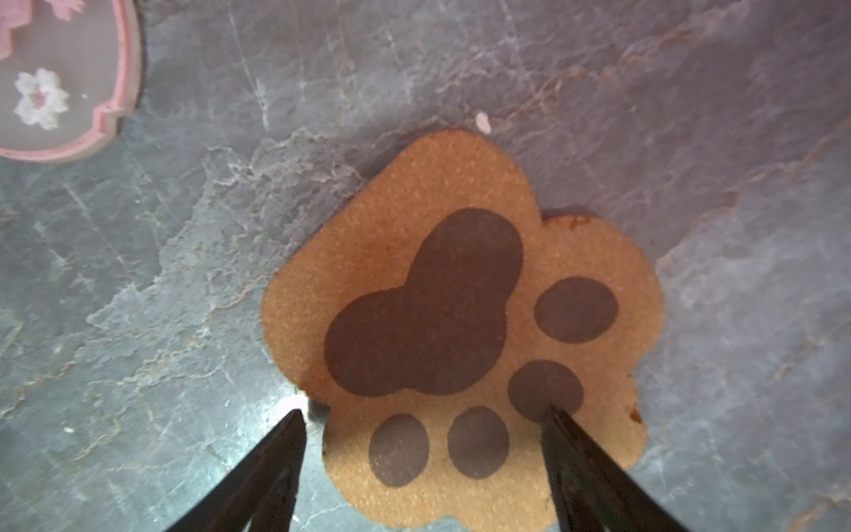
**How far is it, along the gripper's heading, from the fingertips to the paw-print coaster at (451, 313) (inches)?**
0.5 inches

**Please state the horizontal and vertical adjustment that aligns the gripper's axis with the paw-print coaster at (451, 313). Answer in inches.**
0.4 inches to the right / 1.3 inches up

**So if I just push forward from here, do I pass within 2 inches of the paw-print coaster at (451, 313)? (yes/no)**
yes

